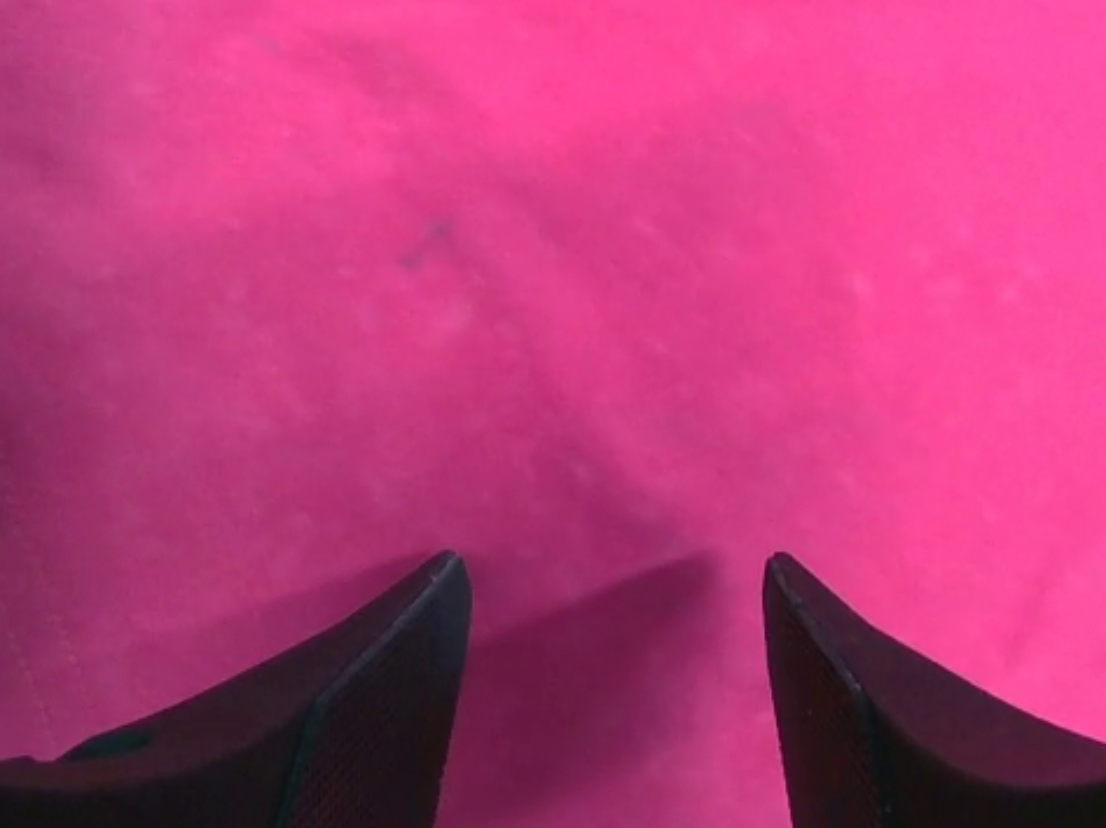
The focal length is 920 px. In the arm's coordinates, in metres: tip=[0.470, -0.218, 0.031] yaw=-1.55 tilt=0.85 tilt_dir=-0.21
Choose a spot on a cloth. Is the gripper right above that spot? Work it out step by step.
Cloth: pixel (609, 242)
Where the gripper would land: (598, 563)
Error right in the picture: about 0.002 m
Error up in the picture: about 0.055 m
Picture right, in the arm's axes = (cos(yaw), sin(yaw)) = (cos(-1.55), sin(-1.55)) = (0.021, -1.000)
Picture up, in the arm's axes = (-sin(yaw), cos(yaw)) = (1.000, 0.021)
Move = error right * picture right + error up * picture up = 0.002 * (0.021, -1.000) + 0.055 * (1.000, 0.021) = (0.055, -0.001) m
New position = tip + move = (0.470, -0.218) + (0.055, -0.001) = (0.525, -0.219) m
Distance to move = sqrt(0.055^2 + (-0.001)^2) = 0.055 m
Lined up (within 0.02 m)? 0.055 >= 0.02, so no
